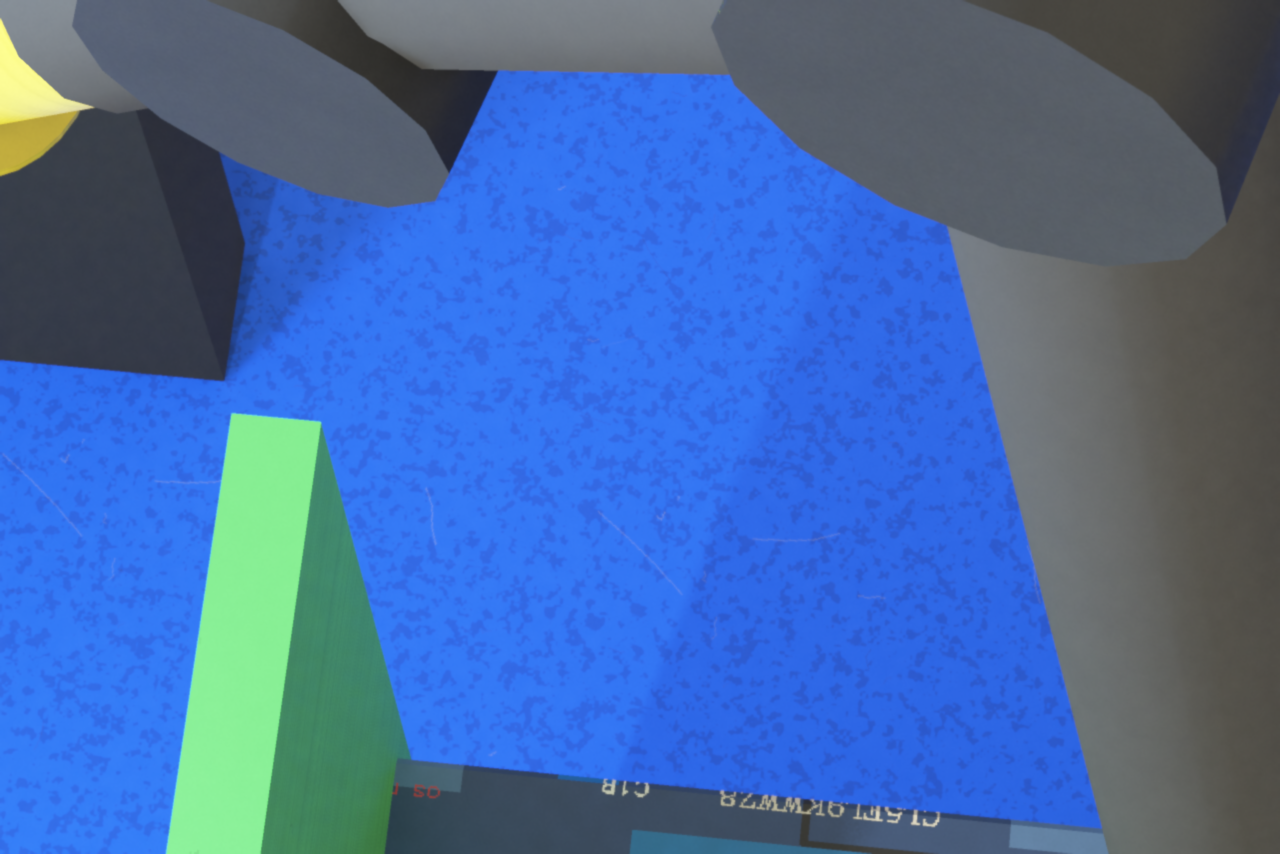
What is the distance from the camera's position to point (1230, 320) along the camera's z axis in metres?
0.584

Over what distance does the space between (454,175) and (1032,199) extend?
4.805 ft

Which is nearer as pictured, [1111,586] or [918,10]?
[918,10]

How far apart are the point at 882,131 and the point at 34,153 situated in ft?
0.985

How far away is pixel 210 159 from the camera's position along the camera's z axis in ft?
5.995

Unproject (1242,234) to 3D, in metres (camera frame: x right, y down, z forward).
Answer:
(0.084, -0.027, 0.562)

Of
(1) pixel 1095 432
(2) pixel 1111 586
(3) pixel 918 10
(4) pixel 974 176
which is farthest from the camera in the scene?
(2) pixel 1111 586

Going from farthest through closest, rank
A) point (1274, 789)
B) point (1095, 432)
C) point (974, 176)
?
1. point (1274, 789)
2. point (1095, 432)
3. point (974, 176)

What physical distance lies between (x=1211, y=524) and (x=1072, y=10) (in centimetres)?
19.1

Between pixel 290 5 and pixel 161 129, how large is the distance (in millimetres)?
1068

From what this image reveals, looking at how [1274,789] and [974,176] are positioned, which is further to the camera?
[1274,789]

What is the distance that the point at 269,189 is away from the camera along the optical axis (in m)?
1.968

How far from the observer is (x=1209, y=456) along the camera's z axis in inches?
24.46

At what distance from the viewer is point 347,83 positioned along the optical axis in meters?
0.645

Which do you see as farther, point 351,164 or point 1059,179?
point 351,164

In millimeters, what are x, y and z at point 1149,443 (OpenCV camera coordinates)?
(77, 3, 613)

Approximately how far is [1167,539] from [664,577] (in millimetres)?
1253

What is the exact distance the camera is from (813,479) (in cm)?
191.4

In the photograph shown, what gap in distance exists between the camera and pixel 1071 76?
47.7 cm

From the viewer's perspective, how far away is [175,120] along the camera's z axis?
0.694 metres

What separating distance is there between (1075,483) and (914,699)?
49.18 inches

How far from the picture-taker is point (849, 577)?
1.898 metres

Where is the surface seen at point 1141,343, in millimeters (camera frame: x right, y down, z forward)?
(72, -12, 580)
